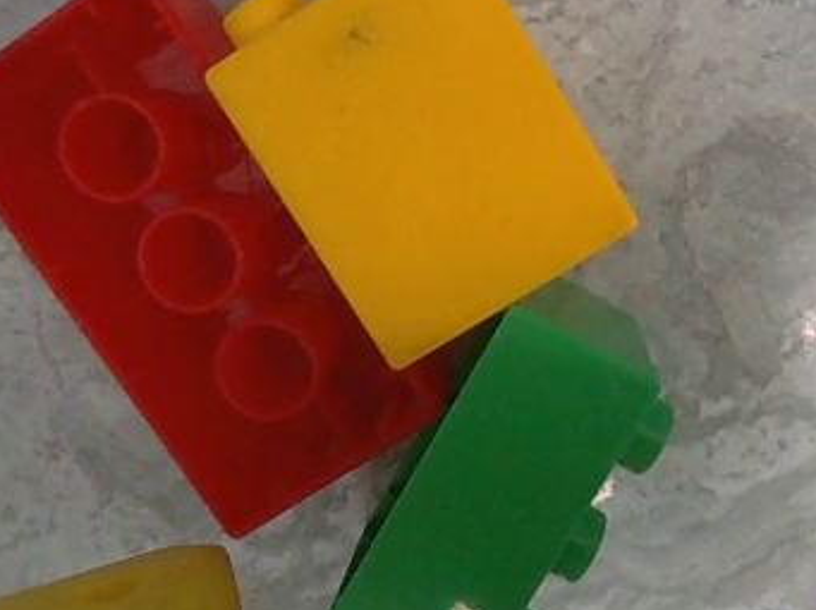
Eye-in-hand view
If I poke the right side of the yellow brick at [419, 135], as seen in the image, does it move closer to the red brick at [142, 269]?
Yes
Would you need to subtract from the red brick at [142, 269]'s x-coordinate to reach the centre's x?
No
